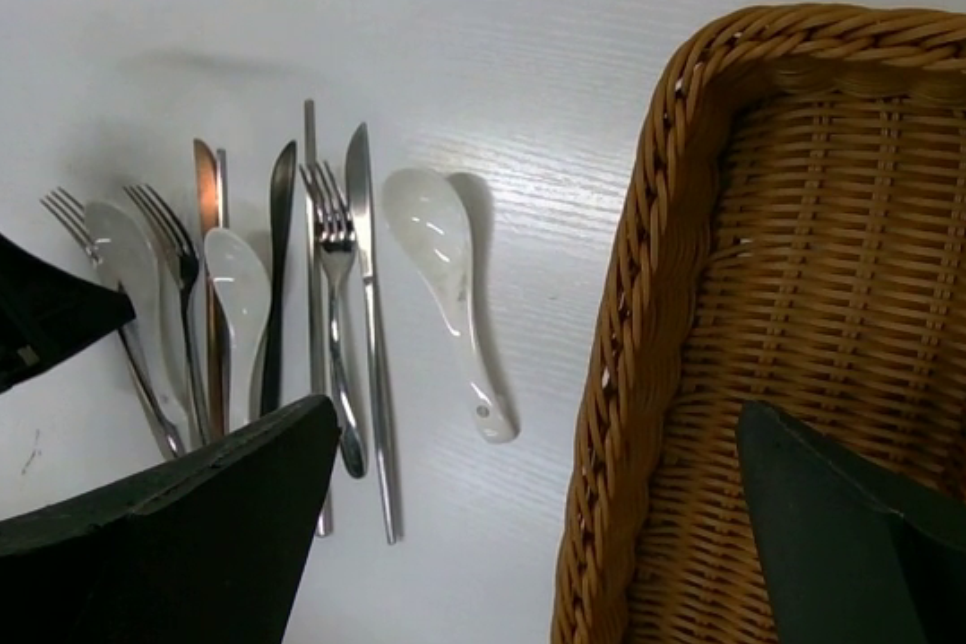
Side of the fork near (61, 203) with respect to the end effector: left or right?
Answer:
Left
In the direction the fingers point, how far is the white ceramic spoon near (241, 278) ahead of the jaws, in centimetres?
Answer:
17.5 centimetres
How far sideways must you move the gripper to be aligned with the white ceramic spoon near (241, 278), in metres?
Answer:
0.165 metres left
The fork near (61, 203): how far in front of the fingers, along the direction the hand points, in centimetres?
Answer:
25.8 centimetres
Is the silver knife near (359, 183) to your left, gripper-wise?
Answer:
Yep
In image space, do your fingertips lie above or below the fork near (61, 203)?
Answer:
Below
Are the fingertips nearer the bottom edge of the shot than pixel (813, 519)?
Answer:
Nope
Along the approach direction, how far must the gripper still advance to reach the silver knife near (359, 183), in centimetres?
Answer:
20.0 centimetres
